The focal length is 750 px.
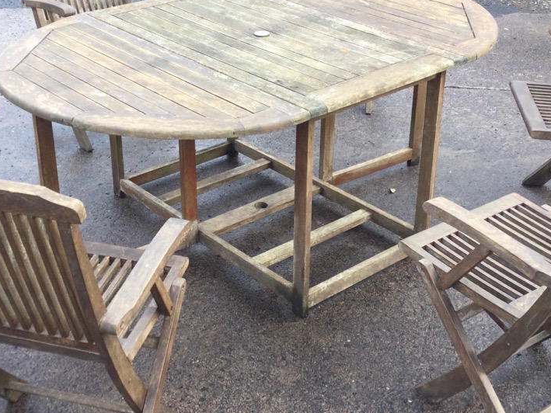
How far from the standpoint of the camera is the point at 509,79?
190 inches

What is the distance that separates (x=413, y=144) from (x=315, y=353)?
1480 mm

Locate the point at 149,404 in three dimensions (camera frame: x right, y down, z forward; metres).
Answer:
(-0.36, 0.56, 2.15)

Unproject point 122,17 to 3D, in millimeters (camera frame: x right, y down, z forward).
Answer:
(-665, -822, 3231)

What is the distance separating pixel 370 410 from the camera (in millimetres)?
2500

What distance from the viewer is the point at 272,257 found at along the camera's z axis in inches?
121

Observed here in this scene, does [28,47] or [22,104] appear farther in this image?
[28,47]

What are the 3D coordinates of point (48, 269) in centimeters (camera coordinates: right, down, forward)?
(-53, 15, 175)

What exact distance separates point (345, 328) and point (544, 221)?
2.69 feet

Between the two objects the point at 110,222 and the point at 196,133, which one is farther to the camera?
the point at 110,222

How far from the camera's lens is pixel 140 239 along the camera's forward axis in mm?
3356

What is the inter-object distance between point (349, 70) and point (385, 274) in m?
0.95

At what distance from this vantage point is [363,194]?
12.2 ft

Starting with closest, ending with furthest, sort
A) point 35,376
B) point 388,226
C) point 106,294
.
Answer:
point 106,294 < point 35,376 < point 388,226

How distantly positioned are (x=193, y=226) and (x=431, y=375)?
1.14 metres

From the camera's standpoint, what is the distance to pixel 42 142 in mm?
2734

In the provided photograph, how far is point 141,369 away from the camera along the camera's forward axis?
8.82 feet

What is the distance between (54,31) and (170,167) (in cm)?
93

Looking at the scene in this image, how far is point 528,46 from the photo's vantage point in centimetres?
528

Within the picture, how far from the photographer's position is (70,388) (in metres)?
2.58

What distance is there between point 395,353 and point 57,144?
2333 mm

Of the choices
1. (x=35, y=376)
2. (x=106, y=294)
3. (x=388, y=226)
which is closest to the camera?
(x=106, y=294)

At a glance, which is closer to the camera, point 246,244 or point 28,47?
point 28,47
